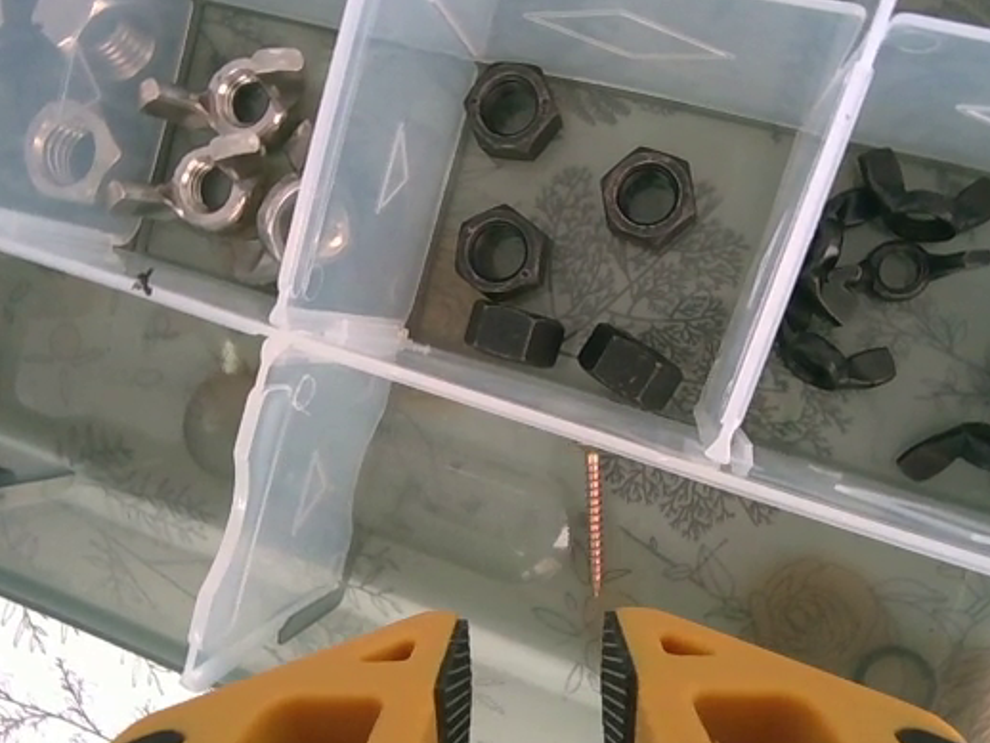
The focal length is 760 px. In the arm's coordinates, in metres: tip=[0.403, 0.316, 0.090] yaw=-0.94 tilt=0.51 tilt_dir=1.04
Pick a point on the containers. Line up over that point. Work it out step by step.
Containers: at (356, 165)
Spot straight below the gripper: (608, 530)
Gap right in the picture ~ -0.036 m
Gap up in the picture ~ 0.069 m
Picture right, in the arm's axes = (cos(yaw), sin(yaw)) = (cos(-0.94), sin(-0.94)) = (0.590, -0.808)
Picture up, in the arm's axes = (-sin(yaw), cos(yaw)) = (0.808, 0.590)
Move = gap right * picture right + gap up * picture up = -0.036 * (0.590, -0.808) + 0.069 * (0.808, 0.590) = (0.035, 0.070) m
Goal = tip + move = (0.403, 0.316) + (0.035, 0.070) = (0.438, 0.386) m
Distance to move = sqrt(0.035**2 + 0.070**2) = 0.078 m
Lined up before the move (within 0.02 m)? 0.078 >= 0.02, so no
